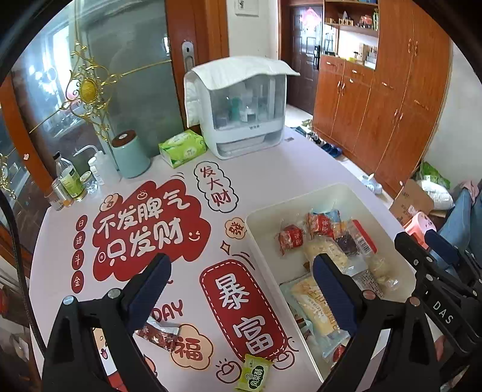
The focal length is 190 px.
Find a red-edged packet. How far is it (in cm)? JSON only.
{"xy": [290, 238], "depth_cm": 33.3}
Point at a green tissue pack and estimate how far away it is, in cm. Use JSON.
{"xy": [183, 147], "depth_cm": 51.4}
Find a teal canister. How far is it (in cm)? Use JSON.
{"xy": [133, 161], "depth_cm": 48.3}
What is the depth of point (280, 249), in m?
0.342
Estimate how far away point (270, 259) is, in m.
0.335
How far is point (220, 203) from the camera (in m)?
0.436
